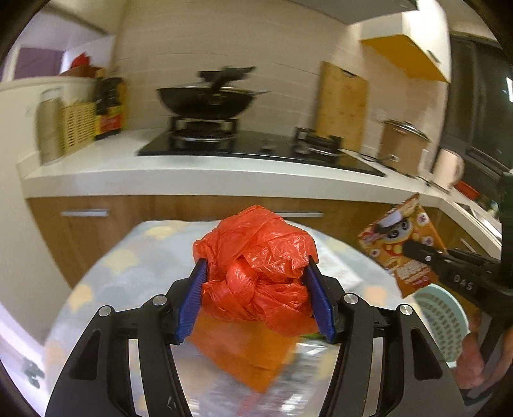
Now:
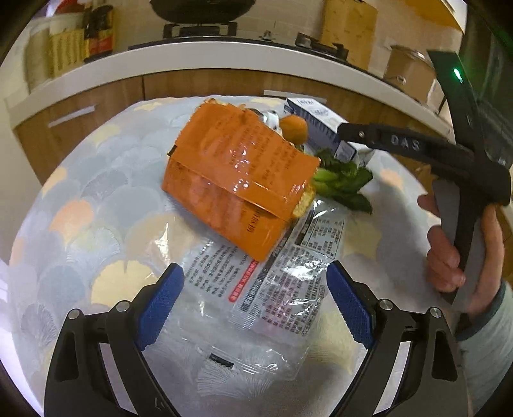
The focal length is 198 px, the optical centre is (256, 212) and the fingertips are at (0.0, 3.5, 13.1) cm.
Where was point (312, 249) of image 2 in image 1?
[297, 383]
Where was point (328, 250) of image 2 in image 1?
[305, 383]
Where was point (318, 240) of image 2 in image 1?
[301, 375]
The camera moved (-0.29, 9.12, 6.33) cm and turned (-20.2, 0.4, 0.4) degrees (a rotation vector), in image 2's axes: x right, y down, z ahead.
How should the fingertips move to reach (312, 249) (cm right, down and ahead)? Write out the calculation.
Match in image 1: (297, 383)
Lens distortion: too large to triangulate
Depth by eye ~ 13.9 cm
Right of the camera ~ 4.1 cm
Down from the camera ~ 2.7 cm
Offset = (right, down, depth) - fingertips = (4.1, 2.7, 13.9) - (0.0, 3.5, 13.1) = (4.1, -0.8, 0.8) cm
Is that point where the fingertips would close? maybe
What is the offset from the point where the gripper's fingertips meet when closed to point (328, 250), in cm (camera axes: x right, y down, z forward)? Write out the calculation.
Match in image 1: (305, 383)
Lens distortion: too large to triangulate
Depth by eye ~ 14.2 cm
Right of the camera ~ 5.5 cm
Down from the camera ~ 2.9 cm
Offset = (right, down, depth) - fingertips = (5.5, 2.9, 14.2) - (0.0, 3.5, 13.1) = (5.5, -0.6, 1.1) cm
Is that point where the fingertips would close? no
